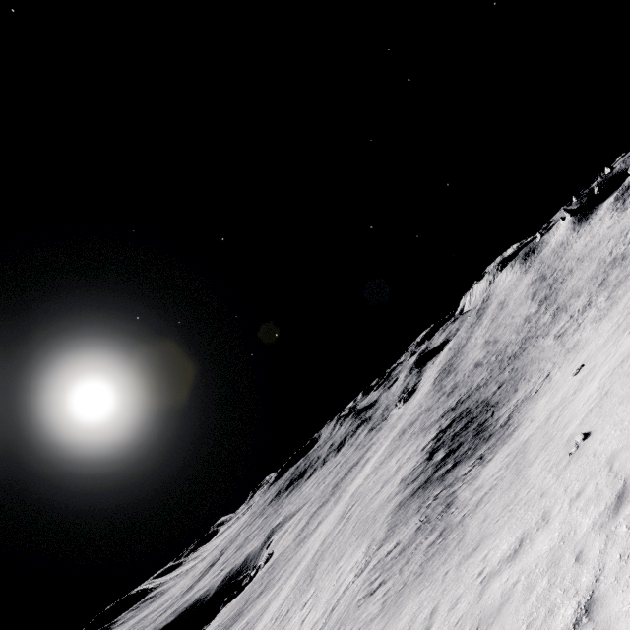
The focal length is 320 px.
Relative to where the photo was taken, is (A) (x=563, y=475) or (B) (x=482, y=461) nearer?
(A) (x=563, y=475)

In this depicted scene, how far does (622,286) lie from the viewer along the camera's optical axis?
2769cm

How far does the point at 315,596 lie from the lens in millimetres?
24078

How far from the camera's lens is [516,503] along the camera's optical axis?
1046 cm

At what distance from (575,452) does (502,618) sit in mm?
5670

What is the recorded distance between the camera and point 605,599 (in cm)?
441

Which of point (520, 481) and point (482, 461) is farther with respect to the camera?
point (482, 461)

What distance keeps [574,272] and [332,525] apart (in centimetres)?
5435

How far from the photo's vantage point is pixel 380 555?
17.7 m

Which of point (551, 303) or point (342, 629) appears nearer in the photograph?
point (342, 629)

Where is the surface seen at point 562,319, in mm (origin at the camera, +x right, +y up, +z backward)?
(30897, -553, -39312)

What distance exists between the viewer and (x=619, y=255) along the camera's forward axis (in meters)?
39.8

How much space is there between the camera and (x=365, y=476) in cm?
5384

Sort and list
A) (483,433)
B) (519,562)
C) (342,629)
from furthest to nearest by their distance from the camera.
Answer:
(483,433)
(342,629)
(519,562)

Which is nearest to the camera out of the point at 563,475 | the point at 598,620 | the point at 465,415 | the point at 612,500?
the point at 598,620

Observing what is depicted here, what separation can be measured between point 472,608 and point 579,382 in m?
13.9

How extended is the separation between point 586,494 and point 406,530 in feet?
46.0

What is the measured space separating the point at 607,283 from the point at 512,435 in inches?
1103

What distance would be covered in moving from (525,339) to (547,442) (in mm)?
39603

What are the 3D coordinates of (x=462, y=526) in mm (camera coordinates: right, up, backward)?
(6041, -8667, -12930)

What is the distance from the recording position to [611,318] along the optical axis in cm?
2203

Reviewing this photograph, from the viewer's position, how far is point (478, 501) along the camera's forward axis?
13.9 m

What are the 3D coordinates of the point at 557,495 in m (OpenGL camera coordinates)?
(6.45, -4.80, -8.38)
